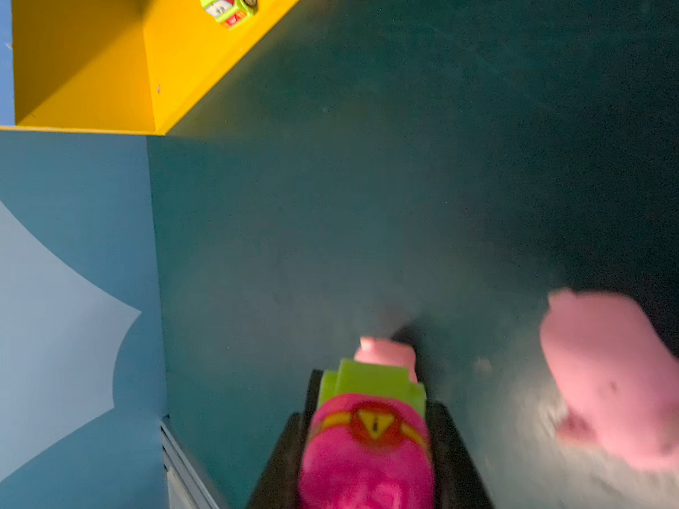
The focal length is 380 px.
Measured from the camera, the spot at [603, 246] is 11.6 cm away.
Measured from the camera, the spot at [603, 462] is 12.7 cm away.
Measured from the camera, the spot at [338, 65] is 19.5 cm away.
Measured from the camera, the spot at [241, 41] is 25.3 cm away.
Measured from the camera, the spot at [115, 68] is 39.6 cm away.
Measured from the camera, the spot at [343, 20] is 18.7 cm away.
